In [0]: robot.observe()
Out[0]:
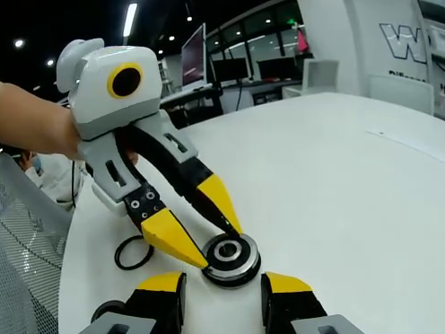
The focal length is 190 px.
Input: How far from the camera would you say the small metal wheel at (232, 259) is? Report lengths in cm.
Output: 11.4 cm
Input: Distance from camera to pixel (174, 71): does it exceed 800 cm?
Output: no
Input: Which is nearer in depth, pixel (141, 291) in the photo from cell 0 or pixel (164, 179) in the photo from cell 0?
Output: pixel (141, 291) in the photo from cell 0
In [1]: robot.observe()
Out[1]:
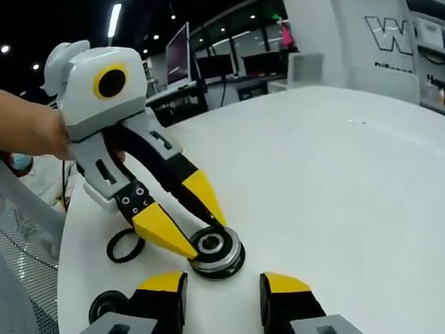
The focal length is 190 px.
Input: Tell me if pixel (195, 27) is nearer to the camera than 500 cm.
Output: yes
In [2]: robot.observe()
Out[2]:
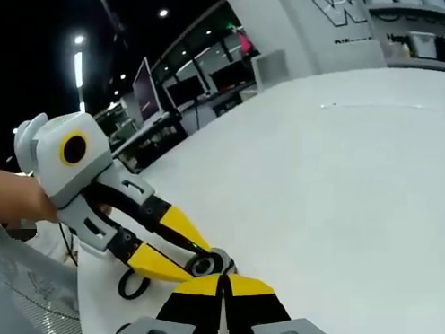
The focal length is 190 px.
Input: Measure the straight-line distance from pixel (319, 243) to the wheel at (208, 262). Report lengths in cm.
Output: 8.7 cm
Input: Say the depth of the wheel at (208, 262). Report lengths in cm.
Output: 13.0 cm
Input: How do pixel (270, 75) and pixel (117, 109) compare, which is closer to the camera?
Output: pixel (270, 75)
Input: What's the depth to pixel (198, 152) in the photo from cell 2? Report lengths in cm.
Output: 44.7 cm
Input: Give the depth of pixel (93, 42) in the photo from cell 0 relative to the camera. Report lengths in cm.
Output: 10.8 cm
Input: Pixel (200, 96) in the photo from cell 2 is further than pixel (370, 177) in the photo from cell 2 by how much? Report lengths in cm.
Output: 234.0 cm
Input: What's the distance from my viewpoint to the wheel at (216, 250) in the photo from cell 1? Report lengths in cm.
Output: 12.3 cm
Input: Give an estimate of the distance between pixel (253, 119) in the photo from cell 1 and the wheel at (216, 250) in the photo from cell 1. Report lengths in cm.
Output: 39.0 cm
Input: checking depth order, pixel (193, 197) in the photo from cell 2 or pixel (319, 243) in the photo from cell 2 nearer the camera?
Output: pixel (319, 243) in the photo from cell 2
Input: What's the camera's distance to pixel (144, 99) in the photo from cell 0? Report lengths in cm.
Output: 13.3 cm
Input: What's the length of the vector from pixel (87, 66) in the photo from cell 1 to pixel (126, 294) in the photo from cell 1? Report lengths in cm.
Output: 17.5 cm
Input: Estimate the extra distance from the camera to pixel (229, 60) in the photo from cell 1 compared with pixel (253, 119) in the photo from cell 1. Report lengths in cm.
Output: 184.8 cm
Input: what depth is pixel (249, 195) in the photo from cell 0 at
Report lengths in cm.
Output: 20.9 cm
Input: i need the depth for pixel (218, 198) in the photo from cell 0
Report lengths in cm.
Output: 13.2 cm
